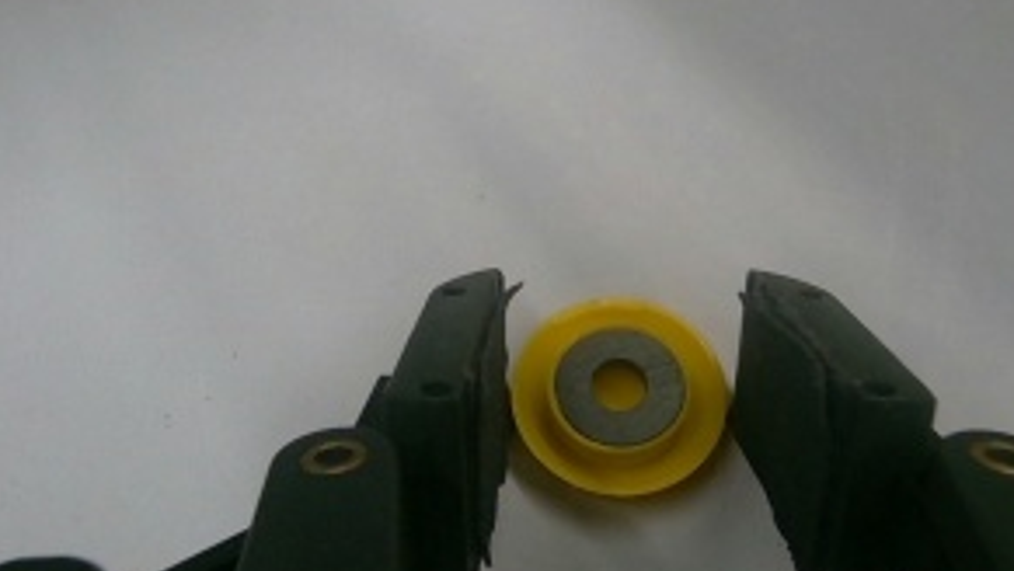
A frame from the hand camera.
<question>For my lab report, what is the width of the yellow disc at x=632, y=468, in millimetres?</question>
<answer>26 millimetres</answer>
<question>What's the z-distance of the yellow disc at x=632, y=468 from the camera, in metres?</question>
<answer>0.097 metres</answer>
